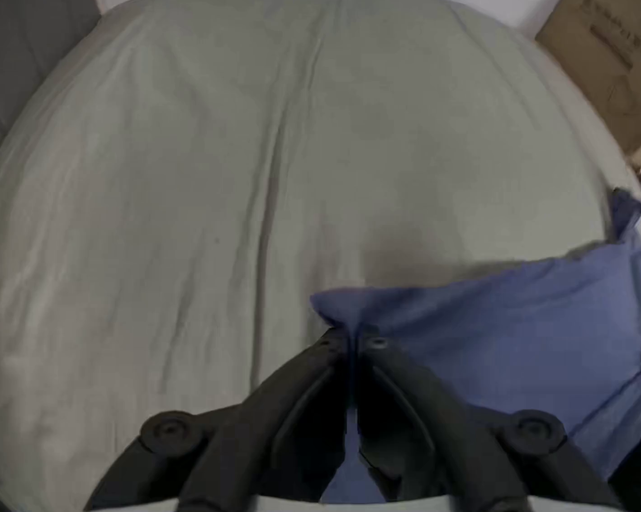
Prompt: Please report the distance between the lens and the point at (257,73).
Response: 221 mm.

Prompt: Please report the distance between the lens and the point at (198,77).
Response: 215 mm.

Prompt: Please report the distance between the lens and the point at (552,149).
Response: 242 mm.

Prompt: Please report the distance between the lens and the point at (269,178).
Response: 184 mm.

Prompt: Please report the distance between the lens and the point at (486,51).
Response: 313 mm.

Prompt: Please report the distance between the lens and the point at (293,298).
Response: 161 mm.

